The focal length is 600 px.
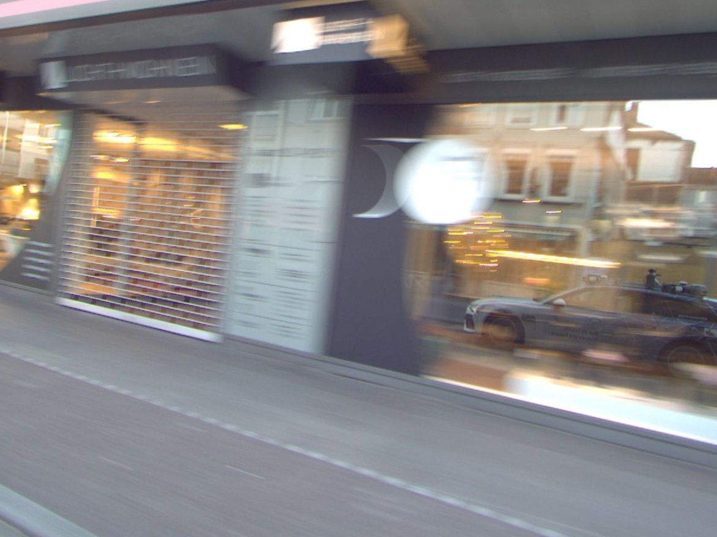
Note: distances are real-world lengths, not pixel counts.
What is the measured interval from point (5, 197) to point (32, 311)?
1006 cm

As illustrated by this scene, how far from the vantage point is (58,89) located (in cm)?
813

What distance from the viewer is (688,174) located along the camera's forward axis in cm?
904

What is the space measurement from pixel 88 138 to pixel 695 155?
886 cm

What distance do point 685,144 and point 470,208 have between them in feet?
9.84

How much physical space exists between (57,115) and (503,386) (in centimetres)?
794

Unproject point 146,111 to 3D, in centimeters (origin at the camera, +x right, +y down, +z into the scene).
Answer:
(-320, -227, 881)

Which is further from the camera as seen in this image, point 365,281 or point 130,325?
point 130,325

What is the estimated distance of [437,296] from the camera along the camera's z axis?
12089 millimetres

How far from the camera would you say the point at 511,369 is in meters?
8.42

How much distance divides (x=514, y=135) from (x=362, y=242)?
2.56 meters

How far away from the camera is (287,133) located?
23.3 ft

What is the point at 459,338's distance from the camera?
35.2 feet

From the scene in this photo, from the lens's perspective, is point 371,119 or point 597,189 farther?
point 597,189

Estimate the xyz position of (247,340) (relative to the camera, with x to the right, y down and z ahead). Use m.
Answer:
(-1.35, 0.84, 7.25)

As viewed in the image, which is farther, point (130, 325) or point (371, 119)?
point (130, 325)

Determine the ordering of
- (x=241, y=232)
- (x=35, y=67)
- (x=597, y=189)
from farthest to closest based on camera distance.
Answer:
1. (x=597, y=189)
2. (x=35, y=67)
3. (x=241, y=232)

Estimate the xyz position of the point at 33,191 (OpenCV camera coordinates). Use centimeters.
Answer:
(-969, -222, 1723)

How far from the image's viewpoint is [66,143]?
8.93 metres

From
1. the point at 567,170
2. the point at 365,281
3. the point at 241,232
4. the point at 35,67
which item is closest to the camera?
the point at 365,281

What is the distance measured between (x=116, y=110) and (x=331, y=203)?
13.0 ft

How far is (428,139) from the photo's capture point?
6.37 m

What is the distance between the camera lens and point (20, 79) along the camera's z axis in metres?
9.37
